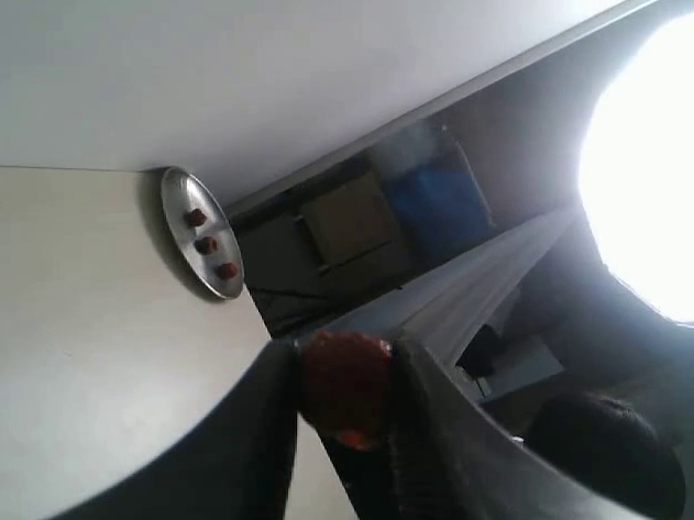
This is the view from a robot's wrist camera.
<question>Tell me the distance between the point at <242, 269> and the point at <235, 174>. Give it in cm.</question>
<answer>28.1 cm.</answer>
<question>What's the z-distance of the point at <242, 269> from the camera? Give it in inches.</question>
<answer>33.0 in.</answer>
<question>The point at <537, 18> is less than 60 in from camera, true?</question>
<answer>Yes.</answer>
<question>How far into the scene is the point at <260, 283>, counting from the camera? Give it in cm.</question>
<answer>334.3 cm.</answer>
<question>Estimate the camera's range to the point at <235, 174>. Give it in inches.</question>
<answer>41.2 in.</answer>
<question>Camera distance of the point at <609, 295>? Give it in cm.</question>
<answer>341.0 cm.</answer>
